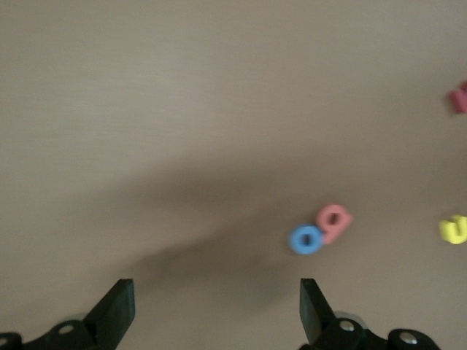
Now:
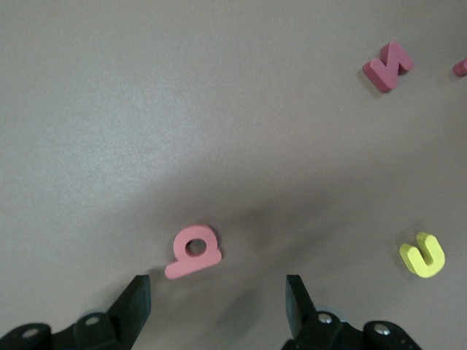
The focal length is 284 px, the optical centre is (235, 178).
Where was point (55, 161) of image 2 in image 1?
[239, 120]
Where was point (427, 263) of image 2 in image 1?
[459, 235]
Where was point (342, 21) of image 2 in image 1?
[442, 57]
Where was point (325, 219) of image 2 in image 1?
[399, 193]
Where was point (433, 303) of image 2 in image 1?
[452, 263]
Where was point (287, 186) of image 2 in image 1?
[381, 166]
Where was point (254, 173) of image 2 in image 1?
[363, 153]
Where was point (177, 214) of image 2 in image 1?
[310, 172]
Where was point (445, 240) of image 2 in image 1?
out of view
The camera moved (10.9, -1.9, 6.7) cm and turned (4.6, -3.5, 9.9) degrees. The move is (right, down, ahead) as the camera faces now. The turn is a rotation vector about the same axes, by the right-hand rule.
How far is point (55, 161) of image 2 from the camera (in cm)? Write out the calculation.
Match in image 1: (239, 120)
Lens distortion: small
With the camera's turn undone = (239, 120) rotated by (-4.6, 3.5, -9.9) degrees = (248, 142)
Parallax in x = 248 - 55 = 193 px
Pixels from centre = 248 - 235 = 13 px
Depth = (focal length * move right - pixels from centre * move ahead) / parallax = (284 * 10.9 - 13 * 6.7) / 193 = (3095.6 - 87.1) / 193 = 3008.5 / 193 = 15.6 cm
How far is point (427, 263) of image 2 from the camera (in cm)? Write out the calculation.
Match in image 1: (459, 235)
Lens distortion: small
With the camera's turn undone = (459, 235) rotated by (-4.6, 3.5, -9.9) degrees = (501, 219)
Parallax in x = 501 - 427 = 74 px
Pixels from centre = 501 - 235 = 266 px
Depth = (focal length * move right - pixels from centre * move ahead) / parallax = (284 * 10.9 - 266 * 6.7) / 74 = (3095.6 - 1782.2) / 74 = 1313.4 / 74 = 17.7 cm
